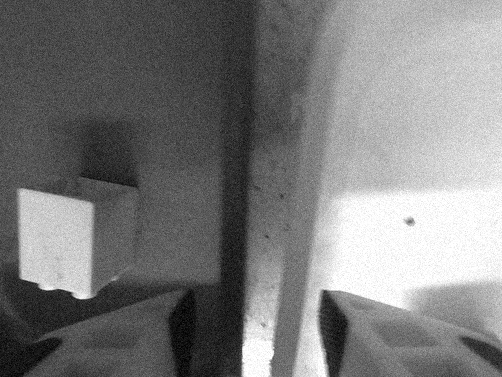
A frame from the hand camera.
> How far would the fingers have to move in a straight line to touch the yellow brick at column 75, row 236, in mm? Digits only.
74
